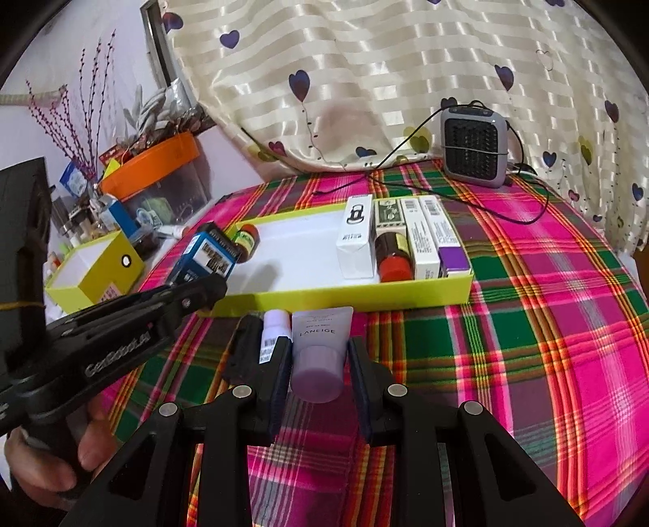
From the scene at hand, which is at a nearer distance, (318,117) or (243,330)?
(243,330)

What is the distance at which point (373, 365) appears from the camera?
9.8 cm

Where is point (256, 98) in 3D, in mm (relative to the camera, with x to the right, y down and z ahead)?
(-138, -378, 410)

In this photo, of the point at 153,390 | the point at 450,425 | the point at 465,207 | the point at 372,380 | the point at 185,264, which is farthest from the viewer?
the point at 465,207

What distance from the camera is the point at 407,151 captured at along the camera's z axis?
46.3 cm

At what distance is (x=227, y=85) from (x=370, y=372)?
1.964ft

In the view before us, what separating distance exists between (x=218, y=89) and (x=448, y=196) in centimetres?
52.2

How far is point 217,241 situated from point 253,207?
34.6 centimetres

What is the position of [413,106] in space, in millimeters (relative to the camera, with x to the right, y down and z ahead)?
(184, -353, 396)

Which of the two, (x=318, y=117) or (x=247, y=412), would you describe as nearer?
(x=247, y=412)

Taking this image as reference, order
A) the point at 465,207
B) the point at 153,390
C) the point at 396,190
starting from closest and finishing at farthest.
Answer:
1. the point at 153,390
2. the point at 465,207
3. the point at 396,190

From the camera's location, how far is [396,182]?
15.96 inches

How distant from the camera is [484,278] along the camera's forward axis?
0.202 metres

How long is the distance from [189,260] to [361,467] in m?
0.171

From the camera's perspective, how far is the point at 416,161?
467mm

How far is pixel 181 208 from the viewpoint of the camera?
1.762 ft

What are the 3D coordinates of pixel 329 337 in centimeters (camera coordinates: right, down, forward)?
(0.3, 2.8, 11.8)

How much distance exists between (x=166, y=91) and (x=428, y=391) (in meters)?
0.790

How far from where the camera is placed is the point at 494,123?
0.253 metres

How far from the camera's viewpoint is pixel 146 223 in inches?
20.46

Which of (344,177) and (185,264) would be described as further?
(344,177)

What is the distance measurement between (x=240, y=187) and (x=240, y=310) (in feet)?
1.630

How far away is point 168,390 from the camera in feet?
0.630
